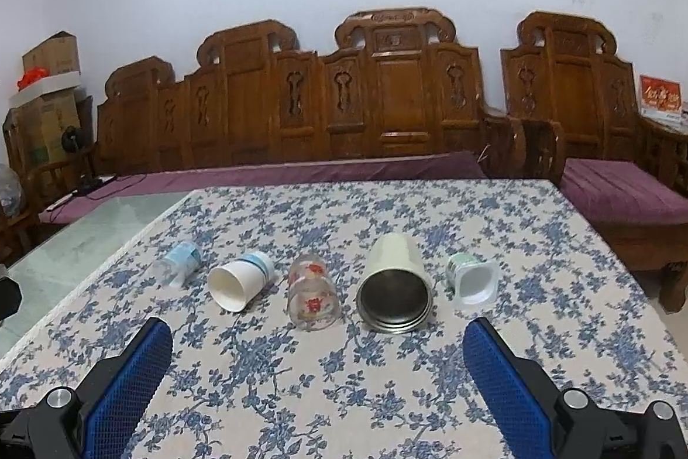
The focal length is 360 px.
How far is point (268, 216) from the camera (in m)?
0.79
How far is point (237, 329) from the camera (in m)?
0.46
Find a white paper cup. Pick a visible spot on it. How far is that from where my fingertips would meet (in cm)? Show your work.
Where the fingertips would meet: pixel (320, 321), depth ~ 12.9 cm
White paper cup: pixel (233, 283), depth ~ 48.1 cm
Ahead = object depth - fingertip depth = 48.1 - 12.9 = 35.2 cm
Right of the fingertips ~ -11.6 cm
Down from the fingertips ~ 4.7 cm
Distance = sqrt(ahead**2 + right**2 + down**2) = sqrt(35.2**2 + (-11.6)**2 + 4.7**2) = 37.4 cm
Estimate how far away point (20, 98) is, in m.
1.53
